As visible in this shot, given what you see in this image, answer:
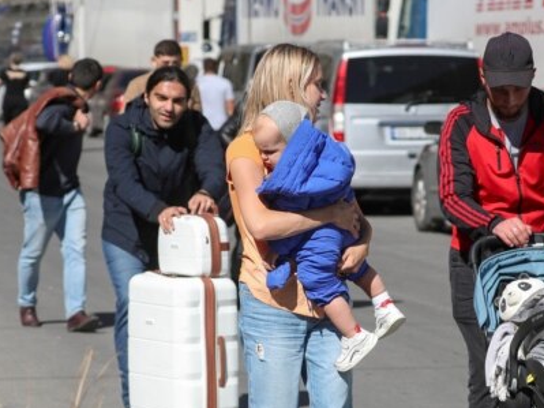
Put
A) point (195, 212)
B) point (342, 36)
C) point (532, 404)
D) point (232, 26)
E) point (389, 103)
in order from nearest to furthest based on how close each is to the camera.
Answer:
point (532, 404) < point (195, 212) < point (389, 103) < point (342, 36) < point (232, 26)

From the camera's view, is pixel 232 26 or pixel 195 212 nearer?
pixel 195 212

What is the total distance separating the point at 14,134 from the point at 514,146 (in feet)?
20.3

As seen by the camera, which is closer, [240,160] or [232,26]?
[240,160]

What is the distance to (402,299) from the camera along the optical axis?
14.1 m

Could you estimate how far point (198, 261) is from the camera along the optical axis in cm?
823

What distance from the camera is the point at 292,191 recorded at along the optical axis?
5869 mm

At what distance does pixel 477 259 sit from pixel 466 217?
170 millimetres

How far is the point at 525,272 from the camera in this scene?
5939 mm

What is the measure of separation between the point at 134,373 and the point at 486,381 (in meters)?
2.79

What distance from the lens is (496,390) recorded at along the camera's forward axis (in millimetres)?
5695

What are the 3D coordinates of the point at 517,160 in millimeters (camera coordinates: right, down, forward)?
(859, -153, 6479)

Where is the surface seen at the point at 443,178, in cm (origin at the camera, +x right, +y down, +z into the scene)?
(60, -9, 648)

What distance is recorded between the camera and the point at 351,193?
616 centimetres

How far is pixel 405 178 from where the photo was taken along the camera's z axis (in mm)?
21551

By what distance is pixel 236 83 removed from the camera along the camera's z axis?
27066mm

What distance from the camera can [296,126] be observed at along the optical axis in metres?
5.99

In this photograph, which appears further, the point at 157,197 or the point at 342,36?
the point at 342,36

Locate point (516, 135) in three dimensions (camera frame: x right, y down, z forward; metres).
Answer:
(0.85, -0.24, 6.46)

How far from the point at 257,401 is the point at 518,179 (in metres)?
1.24

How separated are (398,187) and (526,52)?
50.4ft

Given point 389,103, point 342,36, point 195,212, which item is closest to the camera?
point 195,212

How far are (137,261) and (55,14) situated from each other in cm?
4571
